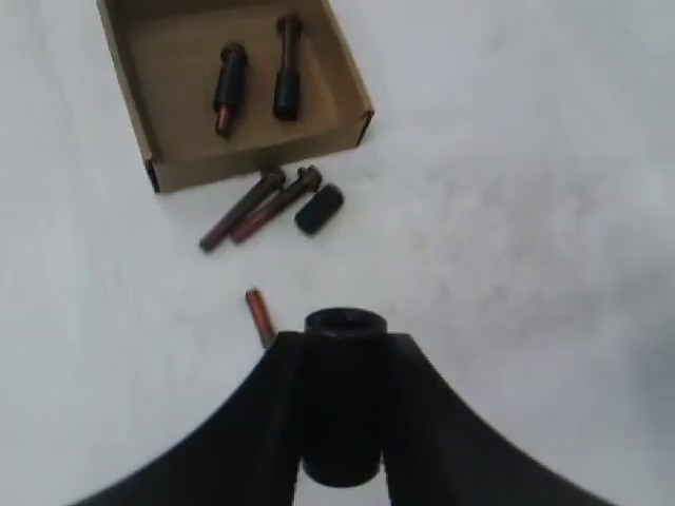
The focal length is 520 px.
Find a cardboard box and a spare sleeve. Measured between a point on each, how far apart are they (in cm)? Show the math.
Cardboard box: pixel (264, 155), depth ≈ 35.0 cm
Spare sleeve: pixel (319, 209), depth ≈ 34.9 cm
Gap across the image ≈ 5.2 cm
Depth gap = 35.0 - 34.9 = 0.1 cm
Straight-line distance = √(gap across the image² + depth gap²) = √(5.2² + 0.1²) = 5.2 cm
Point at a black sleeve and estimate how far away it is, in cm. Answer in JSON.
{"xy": [343, 421], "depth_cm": 10.6}
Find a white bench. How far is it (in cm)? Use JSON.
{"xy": [506, 211], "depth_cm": 39.0}
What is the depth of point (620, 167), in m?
0.42
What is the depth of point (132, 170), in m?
0.36
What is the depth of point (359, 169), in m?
0.39
